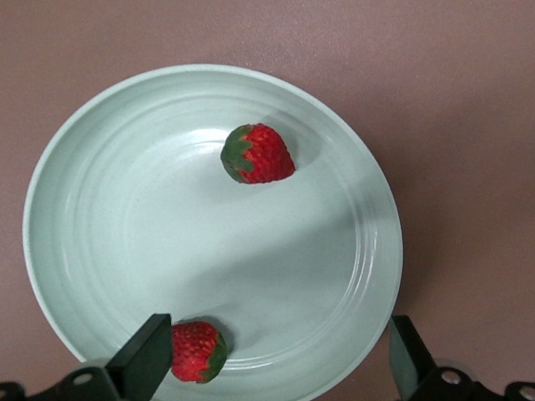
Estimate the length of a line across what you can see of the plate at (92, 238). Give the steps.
True size ≈ 19.4 cm
Edges: (23, 236), (401, 236)
Size in pixels = 401 − 23 = 378 px
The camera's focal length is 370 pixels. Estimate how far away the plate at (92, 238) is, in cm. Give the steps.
Depth = focal length × true size ÷ size in pixels = 370 × 19.4 ÷ 378 = 19.0 cm
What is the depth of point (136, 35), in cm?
19.4
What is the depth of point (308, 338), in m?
0.22
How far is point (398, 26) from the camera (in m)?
0.19
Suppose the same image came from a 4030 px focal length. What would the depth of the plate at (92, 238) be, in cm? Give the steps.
Depth = focal length × true size ÷ size in pixels = 4030 × 19.4 ÷ 378 = 206.8 cm
